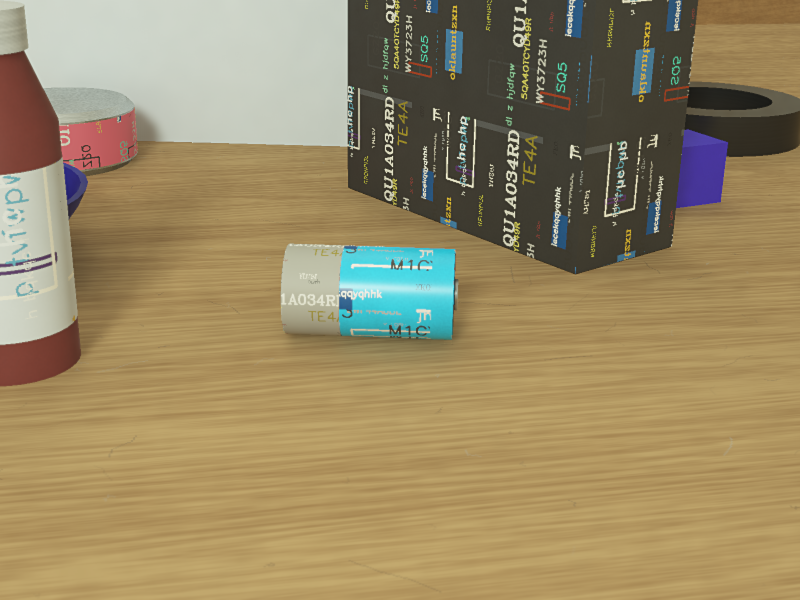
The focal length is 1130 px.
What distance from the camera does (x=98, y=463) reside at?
12.80 inches

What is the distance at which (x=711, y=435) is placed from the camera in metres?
0.35

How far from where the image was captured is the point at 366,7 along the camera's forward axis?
553 mm

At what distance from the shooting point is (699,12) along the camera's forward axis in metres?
5.06

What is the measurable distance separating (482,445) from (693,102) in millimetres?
490

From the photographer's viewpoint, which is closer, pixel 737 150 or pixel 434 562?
pixel 434 562

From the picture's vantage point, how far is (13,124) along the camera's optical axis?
0.35 meters

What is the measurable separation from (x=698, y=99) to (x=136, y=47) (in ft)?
1.21

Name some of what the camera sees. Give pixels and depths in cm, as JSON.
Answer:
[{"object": "battery", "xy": [369, 291], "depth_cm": 39.4}]

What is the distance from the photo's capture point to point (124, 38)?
0.67 m

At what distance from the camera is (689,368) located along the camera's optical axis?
0.39 m

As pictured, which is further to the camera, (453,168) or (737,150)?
(737,150)

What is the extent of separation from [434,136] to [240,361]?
18.6 cm

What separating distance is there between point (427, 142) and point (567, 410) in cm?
21.3

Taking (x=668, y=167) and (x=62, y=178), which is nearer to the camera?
(x=62, y=178)

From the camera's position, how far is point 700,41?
1.12 m

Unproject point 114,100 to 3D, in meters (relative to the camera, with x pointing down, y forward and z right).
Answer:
(-0.112, 0.633, -0.160)

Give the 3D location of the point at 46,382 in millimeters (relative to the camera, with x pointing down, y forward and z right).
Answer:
(27, 374, -117)
